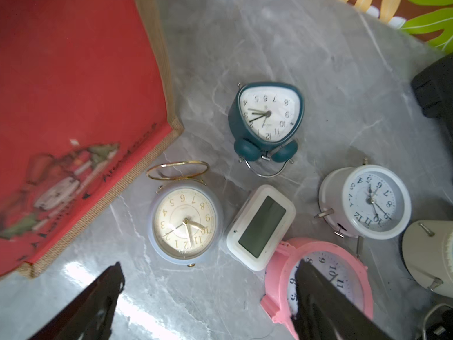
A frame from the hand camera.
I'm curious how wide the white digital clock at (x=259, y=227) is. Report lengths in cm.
For the white digital clock at (x=259, y=227), the width is 5.8 cm.
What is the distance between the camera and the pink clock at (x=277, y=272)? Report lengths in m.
Along the camera's viewing axis, the pink clock at (x=277, y=272) is 0.221 m out.
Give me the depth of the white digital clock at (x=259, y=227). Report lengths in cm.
The white digital clock at (x=259, y=227) lies at roughly 23.2 cm from the camera.
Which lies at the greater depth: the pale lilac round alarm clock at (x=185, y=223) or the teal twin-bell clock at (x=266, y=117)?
Between the pale lilac round alarm clock at (x=185, y=223) and the teal twin-bell clock at (x=266, y=117), the more distant from the lens is the teal twin-bell clock.
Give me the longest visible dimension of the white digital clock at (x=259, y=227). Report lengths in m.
At its longest, the white digital clock at (x=259, y=227) measures roughly 0.089 m.
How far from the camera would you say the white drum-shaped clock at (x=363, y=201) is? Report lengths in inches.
The depth of the white drum-shaped clock at (x=363, y=201) is 9.4 in.
